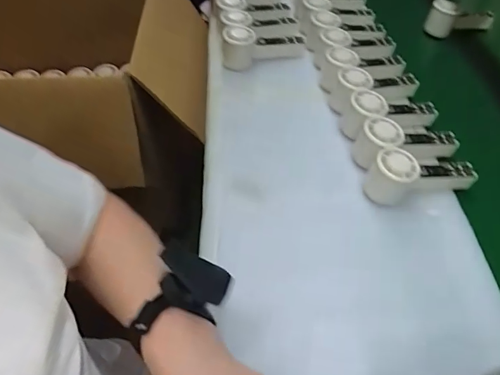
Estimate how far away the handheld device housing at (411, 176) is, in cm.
51.7
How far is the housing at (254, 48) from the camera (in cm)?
69.6
